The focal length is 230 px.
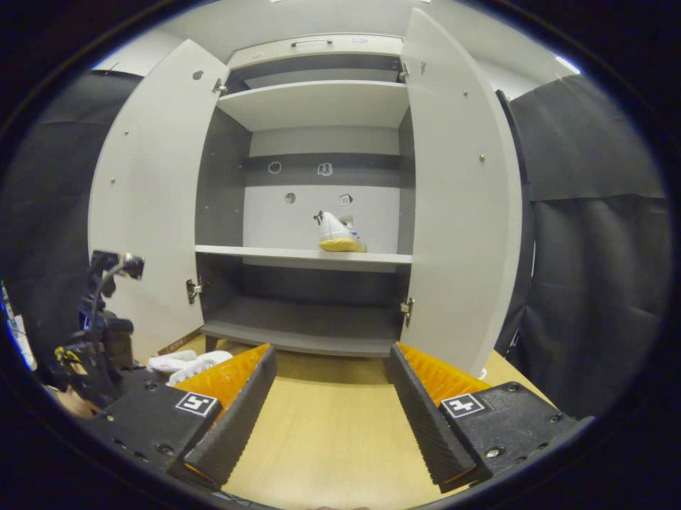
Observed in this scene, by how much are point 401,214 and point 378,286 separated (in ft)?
0.807

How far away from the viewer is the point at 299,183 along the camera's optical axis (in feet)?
2.197

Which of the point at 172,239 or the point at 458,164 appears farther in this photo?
the point at 172,239

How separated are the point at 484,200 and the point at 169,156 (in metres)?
0.494

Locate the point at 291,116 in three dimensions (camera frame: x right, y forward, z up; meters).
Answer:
(-0.139, 0.548, 0.473)

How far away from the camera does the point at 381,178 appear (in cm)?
64.1

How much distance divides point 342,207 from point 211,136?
445 mm

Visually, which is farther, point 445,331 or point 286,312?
point 286,312

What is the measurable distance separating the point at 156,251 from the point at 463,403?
0.456m

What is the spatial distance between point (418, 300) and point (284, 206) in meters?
0.526

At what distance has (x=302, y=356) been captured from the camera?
533 millimetres

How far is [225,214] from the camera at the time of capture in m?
0.569

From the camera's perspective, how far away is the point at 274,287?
26.92 inches

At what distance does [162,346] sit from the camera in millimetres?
296

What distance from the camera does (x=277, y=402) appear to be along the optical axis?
34.8 centimetres

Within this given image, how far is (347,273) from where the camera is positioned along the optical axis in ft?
2.153

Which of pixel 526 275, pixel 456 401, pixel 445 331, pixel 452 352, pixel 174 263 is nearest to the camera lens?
pixel 456 401

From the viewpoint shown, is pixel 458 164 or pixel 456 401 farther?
pixel 458 164

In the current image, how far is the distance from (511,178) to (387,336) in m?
0.423

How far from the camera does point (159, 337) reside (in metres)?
0.292

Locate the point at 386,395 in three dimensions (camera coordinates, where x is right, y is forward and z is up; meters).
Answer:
(0.101, 0.387, -0.337)

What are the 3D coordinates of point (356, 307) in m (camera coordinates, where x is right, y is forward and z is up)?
(0.046, 0.626, -0.170)

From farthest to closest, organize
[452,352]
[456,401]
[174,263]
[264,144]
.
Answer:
[264,144] > [174,263] > [452,352] > [456,401]
